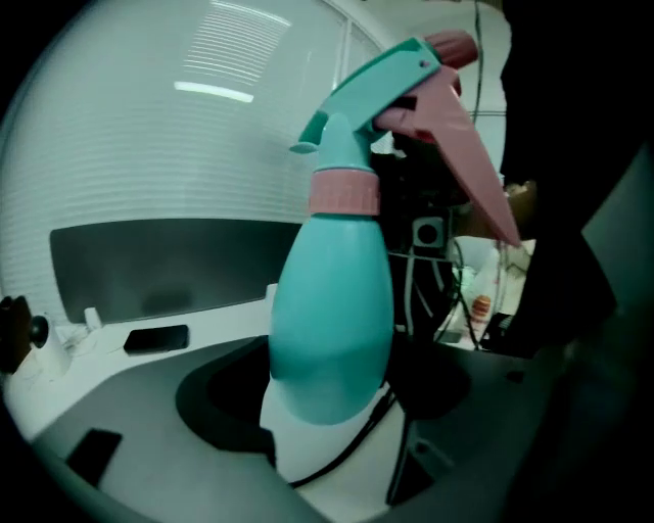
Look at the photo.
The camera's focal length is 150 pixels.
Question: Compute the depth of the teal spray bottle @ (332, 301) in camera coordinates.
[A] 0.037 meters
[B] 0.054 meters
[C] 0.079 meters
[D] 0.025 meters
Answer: B

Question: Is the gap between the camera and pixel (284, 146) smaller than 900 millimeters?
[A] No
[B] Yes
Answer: B

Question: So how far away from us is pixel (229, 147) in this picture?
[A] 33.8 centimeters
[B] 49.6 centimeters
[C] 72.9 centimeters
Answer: A

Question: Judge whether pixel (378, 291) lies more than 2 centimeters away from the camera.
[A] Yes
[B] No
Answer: A

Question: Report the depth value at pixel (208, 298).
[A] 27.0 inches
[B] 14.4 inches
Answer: B

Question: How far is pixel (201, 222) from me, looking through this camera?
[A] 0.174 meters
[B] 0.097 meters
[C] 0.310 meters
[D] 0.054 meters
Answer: C

